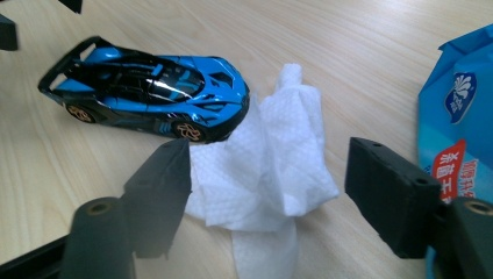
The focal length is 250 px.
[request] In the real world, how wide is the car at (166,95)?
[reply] 5.7 cm
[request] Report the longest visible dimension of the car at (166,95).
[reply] 15.3 cm
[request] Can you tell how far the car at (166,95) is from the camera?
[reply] 17.1 cm
